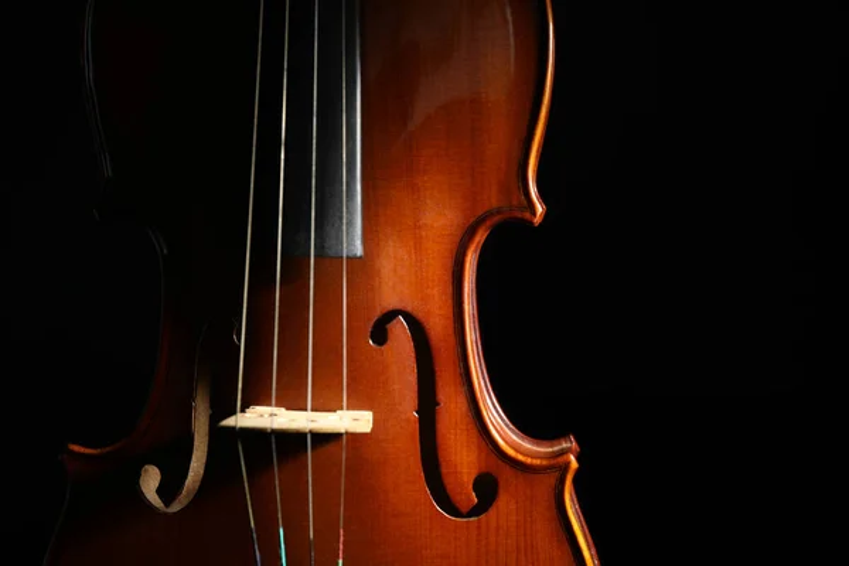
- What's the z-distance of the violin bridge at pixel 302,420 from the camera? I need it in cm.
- 30 cm
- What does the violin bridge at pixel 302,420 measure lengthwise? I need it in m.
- 0.04 m
